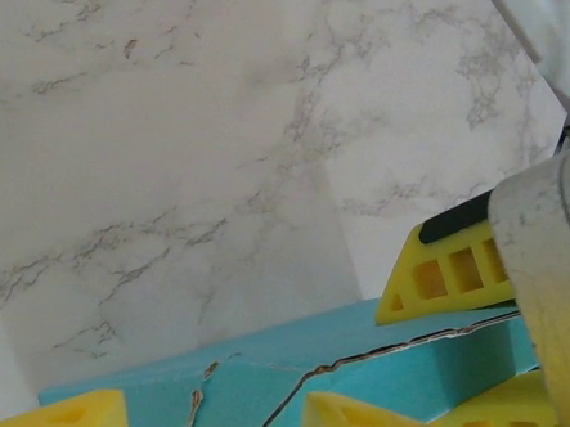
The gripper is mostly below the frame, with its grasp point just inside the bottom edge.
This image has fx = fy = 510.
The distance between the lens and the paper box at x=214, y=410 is 4.2 inches.
